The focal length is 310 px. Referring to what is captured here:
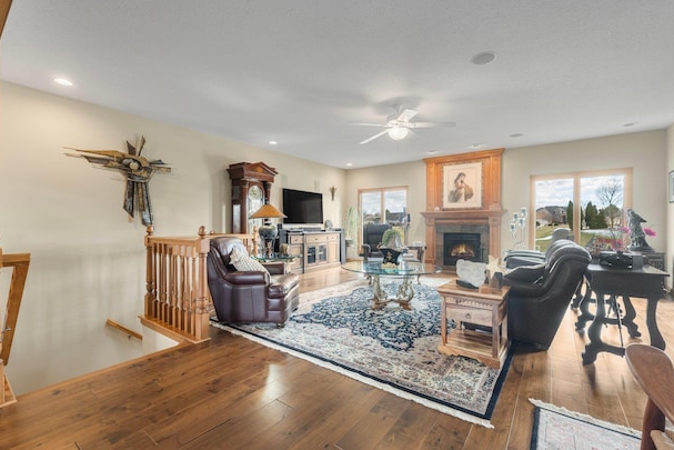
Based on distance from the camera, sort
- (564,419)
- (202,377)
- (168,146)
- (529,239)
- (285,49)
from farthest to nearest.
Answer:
(529,239) > (168,146) > (285,49) > (202,377) > (564,419)

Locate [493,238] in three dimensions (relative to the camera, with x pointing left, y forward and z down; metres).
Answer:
(-3.30, 6.40, 0.28)

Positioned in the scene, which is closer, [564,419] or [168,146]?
[564,419]

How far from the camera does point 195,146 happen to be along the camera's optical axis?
517 cm

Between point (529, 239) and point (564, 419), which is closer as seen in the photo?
point (564, 419)

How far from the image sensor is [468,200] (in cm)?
678

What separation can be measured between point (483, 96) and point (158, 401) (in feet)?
14.0

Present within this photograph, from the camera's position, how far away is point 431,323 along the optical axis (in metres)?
3.30

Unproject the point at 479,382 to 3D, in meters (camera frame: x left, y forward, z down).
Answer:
(-1.00, 2.13, 1.11)

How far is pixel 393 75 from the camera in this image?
312 centimetres

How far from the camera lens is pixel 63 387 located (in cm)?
209

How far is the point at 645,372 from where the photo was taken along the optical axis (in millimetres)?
715

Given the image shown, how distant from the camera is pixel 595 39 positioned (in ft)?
8.20

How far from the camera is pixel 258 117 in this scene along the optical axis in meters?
4.44

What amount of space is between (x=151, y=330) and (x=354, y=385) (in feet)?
8.41

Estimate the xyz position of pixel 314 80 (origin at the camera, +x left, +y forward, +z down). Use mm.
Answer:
(235, 3275, -1536)

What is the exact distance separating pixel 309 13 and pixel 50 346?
4584mm

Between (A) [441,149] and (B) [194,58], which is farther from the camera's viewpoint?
(A) [441,149]

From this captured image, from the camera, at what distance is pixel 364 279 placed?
574 centimetres

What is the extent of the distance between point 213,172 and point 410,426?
16.4 feet

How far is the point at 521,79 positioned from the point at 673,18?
3.63ft

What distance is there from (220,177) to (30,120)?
2.47 m

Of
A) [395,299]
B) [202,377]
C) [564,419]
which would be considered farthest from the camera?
[395,299]
